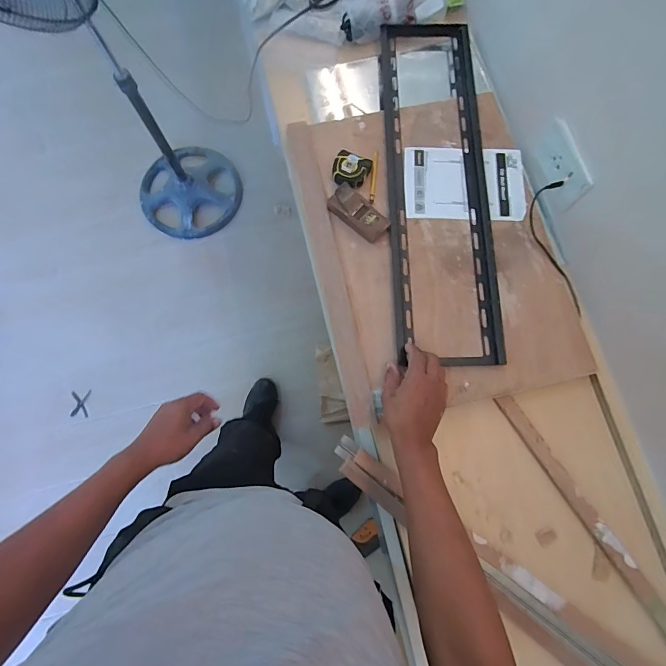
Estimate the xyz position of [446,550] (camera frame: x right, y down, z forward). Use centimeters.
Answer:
(12.0, 22.9, 40.7)

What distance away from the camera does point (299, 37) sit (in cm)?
74.1

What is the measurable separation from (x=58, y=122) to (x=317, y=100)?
151.3 centimetres

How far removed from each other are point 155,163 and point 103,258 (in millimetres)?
437

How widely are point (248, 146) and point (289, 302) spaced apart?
62.8 cm

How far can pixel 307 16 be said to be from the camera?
2.417 ft

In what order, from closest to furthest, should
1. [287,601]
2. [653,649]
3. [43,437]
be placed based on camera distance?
[287,601] < [653,649] < [43,437]

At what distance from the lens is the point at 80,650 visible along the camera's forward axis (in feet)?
0.694

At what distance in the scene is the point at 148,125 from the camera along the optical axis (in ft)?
4.028

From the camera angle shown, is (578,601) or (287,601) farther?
(578,601)

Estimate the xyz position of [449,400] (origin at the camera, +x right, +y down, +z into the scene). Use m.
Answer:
(0.180, 0.104, 0.594)

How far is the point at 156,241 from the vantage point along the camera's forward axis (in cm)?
153.9

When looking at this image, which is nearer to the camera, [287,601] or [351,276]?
[287,601]

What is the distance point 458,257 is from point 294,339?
0.925 meters

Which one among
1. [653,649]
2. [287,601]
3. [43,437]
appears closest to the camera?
[287,601]

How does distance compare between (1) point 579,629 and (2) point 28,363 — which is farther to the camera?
(2) point 28,363

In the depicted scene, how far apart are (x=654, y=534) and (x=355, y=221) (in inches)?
25.71

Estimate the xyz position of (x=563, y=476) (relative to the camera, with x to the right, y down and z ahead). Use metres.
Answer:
(0.349, 0.218, 0.583)

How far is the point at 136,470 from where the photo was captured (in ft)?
1.542

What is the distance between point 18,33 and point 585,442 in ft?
7.957

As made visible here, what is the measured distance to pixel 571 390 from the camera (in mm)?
621

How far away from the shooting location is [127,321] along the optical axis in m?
1.502

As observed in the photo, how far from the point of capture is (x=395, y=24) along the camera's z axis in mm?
723
